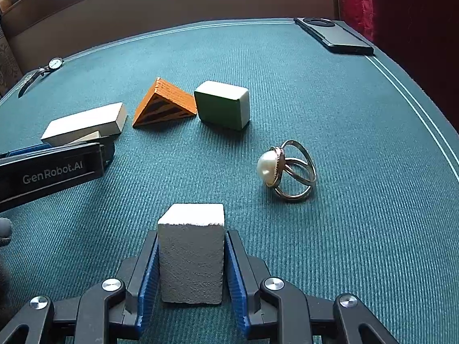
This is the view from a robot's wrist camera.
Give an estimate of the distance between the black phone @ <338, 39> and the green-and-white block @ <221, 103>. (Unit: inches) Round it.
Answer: 10
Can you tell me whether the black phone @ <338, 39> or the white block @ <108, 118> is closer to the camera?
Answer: white block
